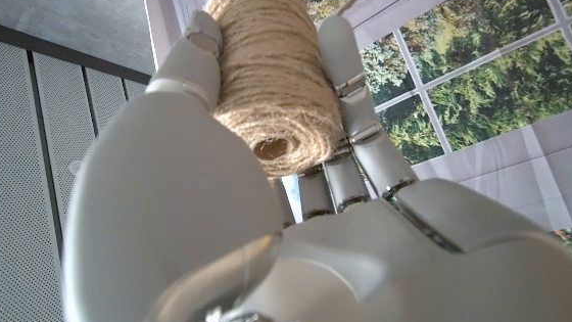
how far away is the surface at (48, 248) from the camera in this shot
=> ~0.811 metres
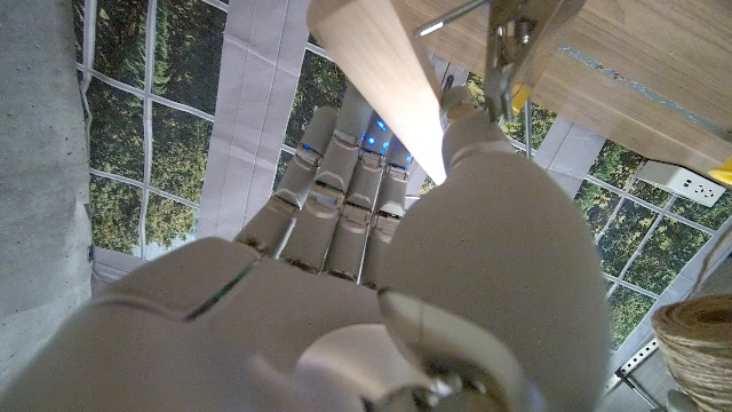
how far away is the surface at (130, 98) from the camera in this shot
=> ~0.531 metres
